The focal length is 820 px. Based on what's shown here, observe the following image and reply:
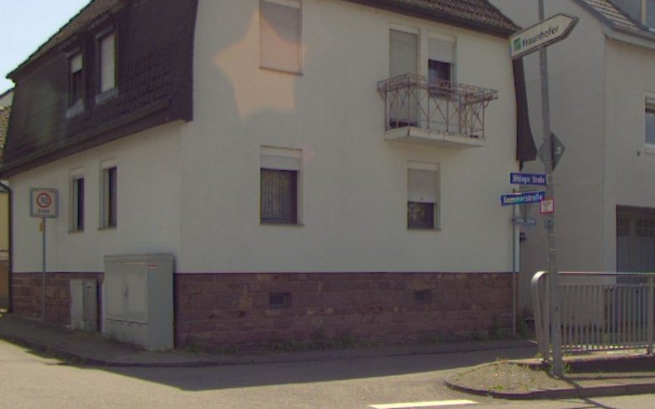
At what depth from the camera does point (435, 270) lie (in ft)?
59.8

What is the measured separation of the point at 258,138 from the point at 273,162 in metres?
0.58

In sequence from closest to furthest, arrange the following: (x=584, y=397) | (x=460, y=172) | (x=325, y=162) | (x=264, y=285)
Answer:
(x=584, y=397) → (x=264, y=285) → (x=325, y=162) → (x=460, y=172)

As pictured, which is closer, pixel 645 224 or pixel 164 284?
pixel 164 284

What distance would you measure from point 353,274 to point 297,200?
1961mm

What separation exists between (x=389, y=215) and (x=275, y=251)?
117 inches

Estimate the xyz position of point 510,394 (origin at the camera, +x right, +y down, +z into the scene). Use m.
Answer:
(2.31, 2.31, 10.21)

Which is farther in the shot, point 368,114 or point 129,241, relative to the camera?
point 368,114

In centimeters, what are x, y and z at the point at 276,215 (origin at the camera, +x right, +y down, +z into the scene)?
(-100, 22, 1605)

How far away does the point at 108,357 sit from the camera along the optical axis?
13.2 meters

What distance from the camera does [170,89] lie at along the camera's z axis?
1449 cm

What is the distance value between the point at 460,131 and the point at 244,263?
5652mm

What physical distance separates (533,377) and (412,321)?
6977mm

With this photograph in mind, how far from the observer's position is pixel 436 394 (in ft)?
32.2

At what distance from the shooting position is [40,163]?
20.6 meters

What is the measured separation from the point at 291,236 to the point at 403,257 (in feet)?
9.65

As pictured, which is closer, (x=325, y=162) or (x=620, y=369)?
(x=620, y=369)

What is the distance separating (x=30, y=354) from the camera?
538 inches

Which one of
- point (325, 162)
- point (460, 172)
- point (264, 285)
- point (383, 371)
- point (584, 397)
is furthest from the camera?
point (460, 172)

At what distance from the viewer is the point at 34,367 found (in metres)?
11.8

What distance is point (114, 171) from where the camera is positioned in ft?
55.0

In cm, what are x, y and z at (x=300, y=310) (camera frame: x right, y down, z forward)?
(-56, 203, 1608)

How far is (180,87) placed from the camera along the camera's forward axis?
47.7ft
